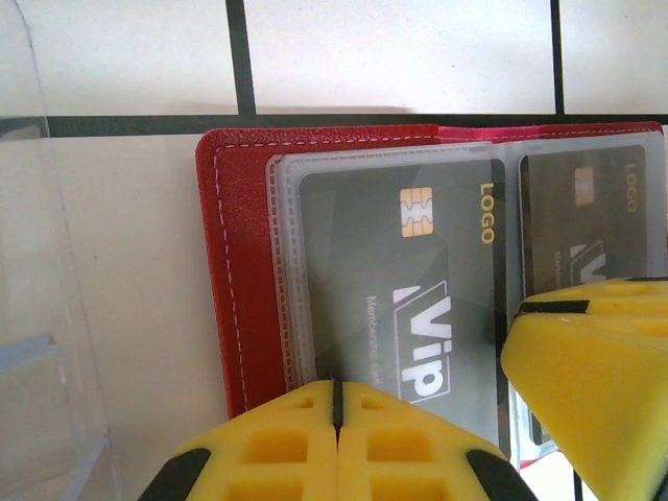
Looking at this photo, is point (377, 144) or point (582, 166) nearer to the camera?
point (377, 144)

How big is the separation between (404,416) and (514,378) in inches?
1.62

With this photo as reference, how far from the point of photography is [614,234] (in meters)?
0.130

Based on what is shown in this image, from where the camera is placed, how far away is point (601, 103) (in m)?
0.137

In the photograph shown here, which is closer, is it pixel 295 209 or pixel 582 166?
pixel 295 209

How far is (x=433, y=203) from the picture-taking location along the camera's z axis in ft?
0.321

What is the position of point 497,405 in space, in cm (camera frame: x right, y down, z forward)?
(4.5, 4.2, 11.2)

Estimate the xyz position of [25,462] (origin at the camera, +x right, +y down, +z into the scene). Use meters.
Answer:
(-0.058, 0.040, 0.077)

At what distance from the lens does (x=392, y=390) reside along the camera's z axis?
9.9 centimetres

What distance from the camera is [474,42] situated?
0.377ft

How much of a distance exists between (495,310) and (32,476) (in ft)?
0.355

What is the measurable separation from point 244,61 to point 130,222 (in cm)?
4.3

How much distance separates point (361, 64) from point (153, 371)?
0.086m

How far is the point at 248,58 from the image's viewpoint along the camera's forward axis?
9.1 cm

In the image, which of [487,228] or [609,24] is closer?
[487,228]

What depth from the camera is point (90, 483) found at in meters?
0.082

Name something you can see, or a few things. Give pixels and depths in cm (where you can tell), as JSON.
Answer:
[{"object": "clear plastic box", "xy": [31, 314]}, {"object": "red card holder", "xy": [245, 261], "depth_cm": 8.6}]

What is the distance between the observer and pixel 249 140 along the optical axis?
0.085 metres
